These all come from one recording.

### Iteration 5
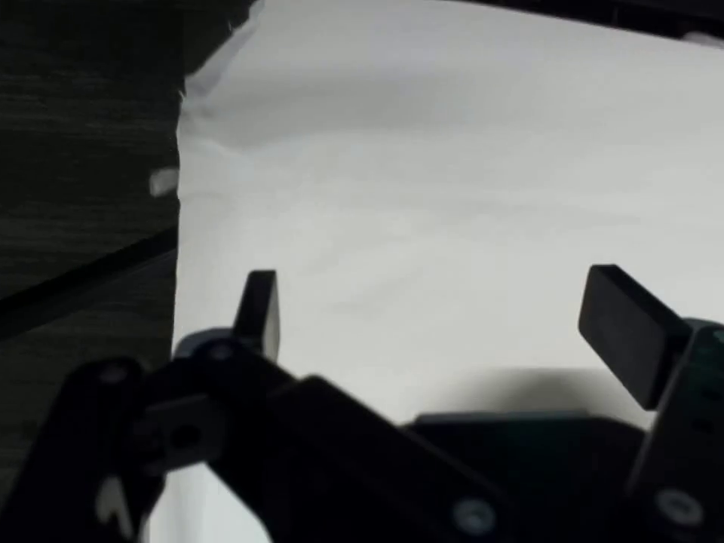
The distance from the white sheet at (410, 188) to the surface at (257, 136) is 0.091 m.

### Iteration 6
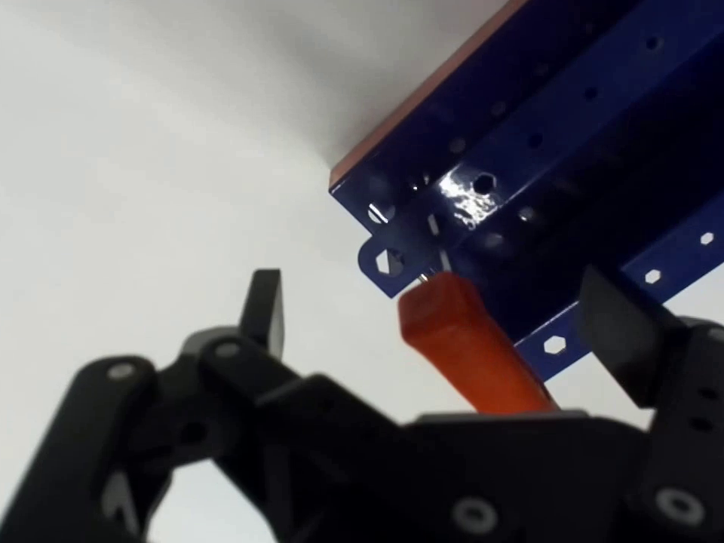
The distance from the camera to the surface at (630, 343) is 0.136 m.
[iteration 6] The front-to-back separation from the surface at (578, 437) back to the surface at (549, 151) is 0.097 m.
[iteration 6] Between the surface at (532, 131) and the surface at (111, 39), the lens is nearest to the surface at (532, 131).

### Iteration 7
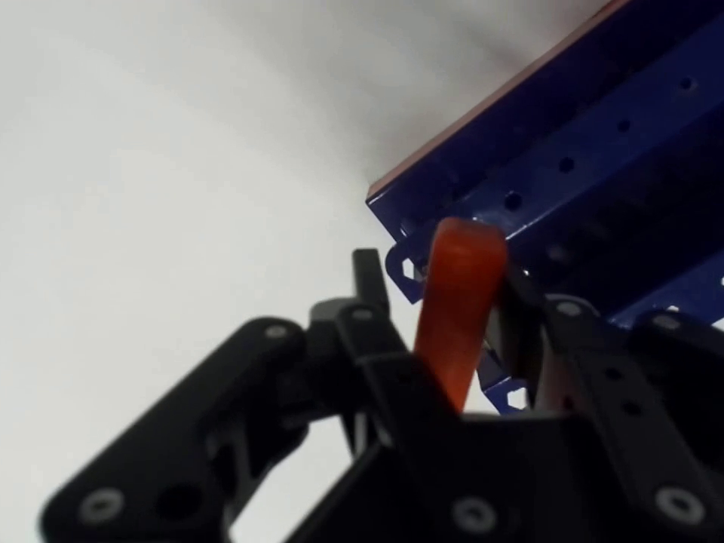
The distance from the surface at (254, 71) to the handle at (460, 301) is 0.155 m.
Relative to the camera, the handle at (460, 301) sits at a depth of 0.149 m.
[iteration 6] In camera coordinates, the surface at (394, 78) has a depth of 0.225 m.

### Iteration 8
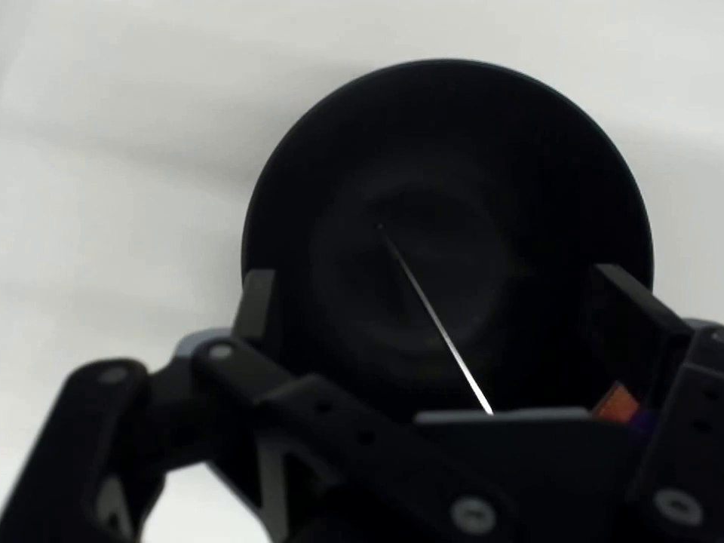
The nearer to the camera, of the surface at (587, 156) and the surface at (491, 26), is the surface at (587, 156).
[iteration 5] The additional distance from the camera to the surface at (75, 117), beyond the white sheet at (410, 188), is 0.769 m.
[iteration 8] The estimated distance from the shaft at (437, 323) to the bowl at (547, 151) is 0.102 m.
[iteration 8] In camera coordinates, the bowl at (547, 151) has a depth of 0.270 m.
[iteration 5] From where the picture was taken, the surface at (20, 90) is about 1.078 m away.
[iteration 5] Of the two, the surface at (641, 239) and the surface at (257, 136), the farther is the surface at (641, 239).
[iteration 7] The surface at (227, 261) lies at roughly 0.277 m from the camera.
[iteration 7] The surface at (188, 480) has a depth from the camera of 0.081 m.
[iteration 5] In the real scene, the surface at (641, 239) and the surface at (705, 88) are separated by 0.091 m, point to point.
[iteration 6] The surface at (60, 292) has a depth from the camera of 0.267 m.
